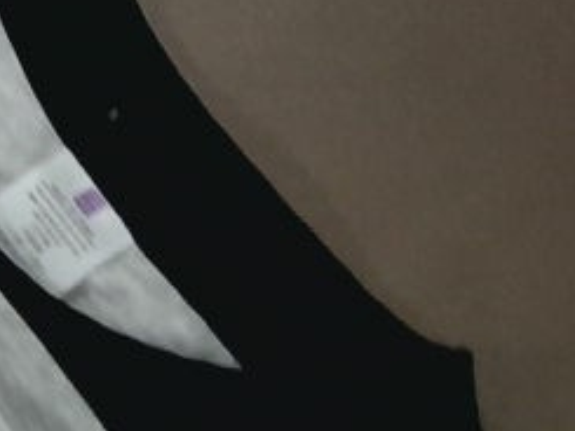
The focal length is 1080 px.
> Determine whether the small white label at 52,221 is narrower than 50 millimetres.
Yep
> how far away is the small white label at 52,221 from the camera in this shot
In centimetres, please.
22.9 centimetres
